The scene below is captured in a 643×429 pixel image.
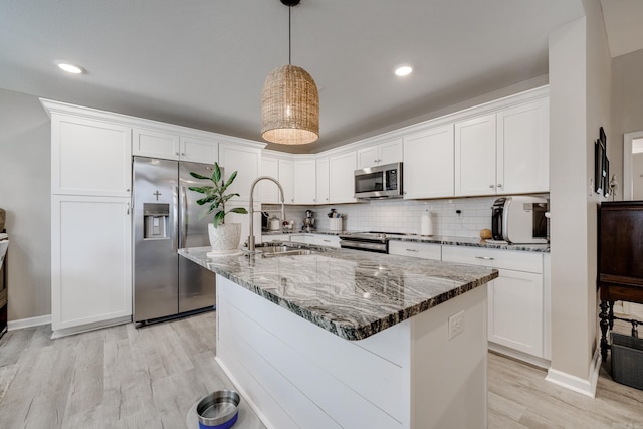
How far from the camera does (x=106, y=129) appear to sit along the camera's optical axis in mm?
2912

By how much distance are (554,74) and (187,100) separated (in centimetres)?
334

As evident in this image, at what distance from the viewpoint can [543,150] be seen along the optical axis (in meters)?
2.30

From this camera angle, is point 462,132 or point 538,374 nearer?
point 538,374

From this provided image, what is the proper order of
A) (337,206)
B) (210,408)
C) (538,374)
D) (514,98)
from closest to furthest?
(210,408) < (538,374) < (514,98) < (337,206)

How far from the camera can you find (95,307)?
9.40 feet

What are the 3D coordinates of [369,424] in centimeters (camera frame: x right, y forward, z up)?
(17, 99, -75)

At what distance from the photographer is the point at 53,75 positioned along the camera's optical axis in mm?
2537

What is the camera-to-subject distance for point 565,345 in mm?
1918

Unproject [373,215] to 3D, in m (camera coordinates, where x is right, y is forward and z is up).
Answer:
(0.78, 4.18, -0.02)

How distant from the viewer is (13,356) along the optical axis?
2.36m

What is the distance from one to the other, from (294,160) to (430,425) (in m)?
4.25

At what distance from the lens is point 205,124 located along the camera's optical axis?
3873 millimetres

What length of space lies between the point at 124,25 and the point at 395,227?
3.43 m

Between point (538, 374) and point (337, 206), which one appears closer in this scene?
point (538, 374)

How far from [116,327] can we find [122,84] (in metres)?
2.52

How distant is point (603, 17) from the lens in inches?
91.3

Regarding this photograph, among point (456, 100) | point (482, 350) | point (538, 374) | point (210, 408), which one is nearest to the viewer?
point (482, 350)

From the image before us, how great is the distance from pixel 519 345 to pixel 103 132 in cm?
436

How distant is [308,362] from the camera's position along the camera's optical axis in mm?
1255

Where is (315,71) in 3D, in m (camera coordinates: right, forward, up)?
(-0.05, 2.51, 1.29)

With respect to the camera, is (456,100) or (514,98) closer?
(514,98)

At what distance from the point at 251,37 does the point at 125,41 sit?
93 centimetres
